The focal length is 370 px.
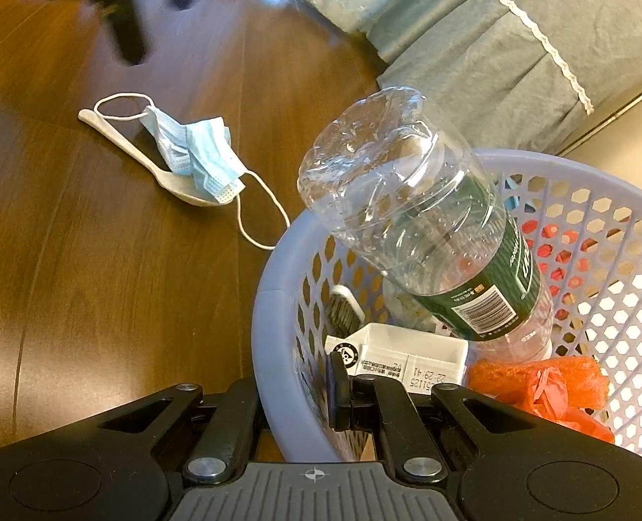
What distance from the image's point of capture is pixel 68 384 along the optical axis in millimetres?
148

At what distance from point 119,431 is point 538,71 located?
2.302 ft

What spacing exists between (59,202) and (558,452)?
0.27m

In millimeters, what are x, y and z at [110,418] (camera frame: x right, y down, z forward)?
(-45, 34, 64)

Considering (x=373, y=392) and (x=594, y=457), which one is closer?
(x=594, y=457)

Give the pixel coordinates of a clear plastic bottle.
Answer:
(419, 247)

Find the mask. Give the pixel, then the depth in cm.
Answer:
(197, 154), 23.0 cm

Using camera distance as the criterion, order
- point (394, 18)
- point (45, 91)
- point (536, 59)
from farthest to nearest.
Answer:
1. point (394, 18)
2. point (536, 59)
3. point (45, 91)

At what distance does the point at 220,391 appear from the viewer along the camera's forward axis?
0.20 m

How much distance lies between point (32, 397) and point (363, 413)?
6.44 inches

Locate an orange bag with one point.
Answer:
(541, 384)

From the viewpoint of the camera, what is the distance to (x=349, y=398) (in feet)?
0.29

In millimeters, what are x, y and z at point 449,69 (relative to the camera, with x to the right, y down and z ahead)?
(227, -341, 561)

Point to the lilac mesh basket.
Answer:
[276,287]

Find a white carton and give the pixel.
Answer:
(393,355)

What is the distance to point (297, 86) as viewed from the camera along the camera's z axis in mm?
487

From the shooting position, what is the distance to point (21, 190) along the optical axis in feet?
0.57

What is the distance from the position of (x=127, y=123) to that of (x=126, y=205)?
0.09m

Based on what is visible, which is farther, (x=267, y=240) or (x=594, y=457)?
(x=267, y=240)

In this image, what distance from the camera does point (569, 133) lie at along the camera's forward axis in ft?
1.75

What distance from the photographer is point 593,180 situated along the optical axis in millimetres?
151

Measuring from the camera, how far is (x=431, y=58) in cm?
57.6
